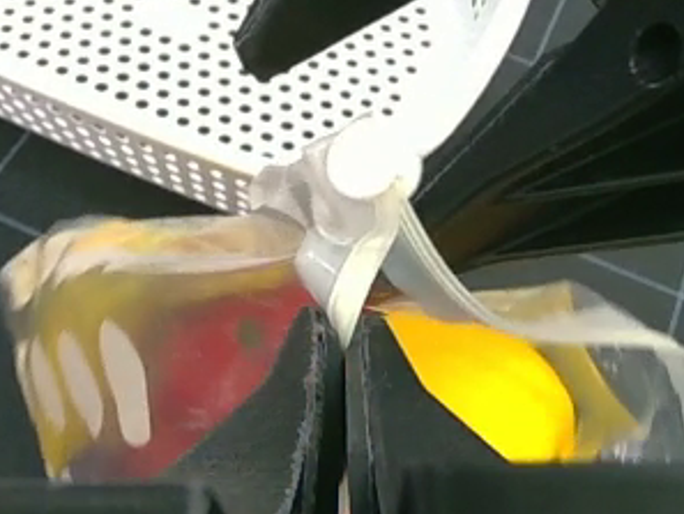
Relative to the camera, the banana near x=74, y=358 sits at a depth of 23.1 centimeters.
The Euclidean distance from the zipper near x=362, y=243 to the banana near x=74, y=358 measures 12.1 centimeters.
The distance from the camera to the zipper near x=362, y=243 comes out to 13.7 centimeters.
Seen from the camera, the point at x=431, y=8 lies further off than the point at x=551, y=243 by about 32.3 centimeters.
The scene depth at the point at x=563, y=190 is 16.1 centimeters.
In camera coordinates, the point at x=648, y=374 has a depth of 21.3 centimeters.
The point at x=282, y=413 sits 10.1 centimeters from the camera.
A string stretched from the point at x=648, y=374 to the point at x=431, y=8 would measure 33.6 centimeters.
